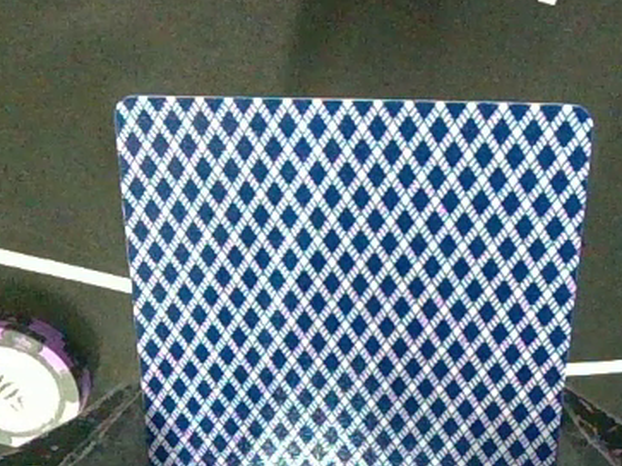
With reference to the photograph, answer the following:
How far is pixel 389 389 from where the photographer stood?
0.104 m

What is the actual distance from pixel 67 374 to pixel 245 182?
0.121 m

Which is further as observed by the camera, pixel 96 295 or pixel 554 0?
pixel 96 295

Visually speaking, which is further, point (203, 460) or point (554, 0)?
point (554, 0)

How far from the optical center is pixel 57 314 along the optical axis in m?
0.205

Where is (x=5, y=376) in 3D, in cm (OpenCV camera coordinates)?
(-8.3, 3.9, 20.2)

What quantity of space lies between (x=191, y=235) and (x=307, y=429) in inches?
1.30

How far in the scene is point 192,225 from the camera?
0.105 metres

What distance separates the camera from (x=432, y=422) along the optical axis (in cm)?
10.4

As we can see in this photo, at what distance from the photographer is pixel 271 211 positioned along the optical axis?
10.3cm

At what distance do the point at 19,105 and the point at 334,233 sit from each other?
112mm

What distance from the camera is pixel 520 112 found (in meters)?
0.096

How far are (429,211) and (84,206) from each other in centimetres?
11.8

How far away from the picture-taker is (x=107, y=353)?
0.684ft

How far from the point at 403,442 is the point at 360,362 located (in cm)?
1.4

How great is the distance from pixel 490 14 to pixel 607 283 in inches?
3.01

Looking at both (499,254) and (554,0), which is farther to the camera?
(554,0)

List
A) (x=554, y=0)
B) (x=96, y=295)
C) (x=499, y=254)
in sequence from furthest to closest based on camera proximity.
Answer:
1. (x=96, y=295)
2. (x=554, y=0)
3. (x=499, y=254)

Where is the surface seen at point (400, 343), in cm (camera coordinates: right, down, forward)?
(1.3, 1.6, 10.3)

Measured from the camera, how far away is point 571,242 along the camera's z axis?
9.7 cm

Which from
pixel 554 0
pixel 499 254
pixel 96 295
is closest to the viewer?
pixel 499 254

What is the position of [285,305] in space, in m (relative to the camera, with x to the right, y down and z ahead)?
(-0.004, 0.010, 0.105)

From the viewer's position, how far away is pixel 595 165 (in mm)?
178
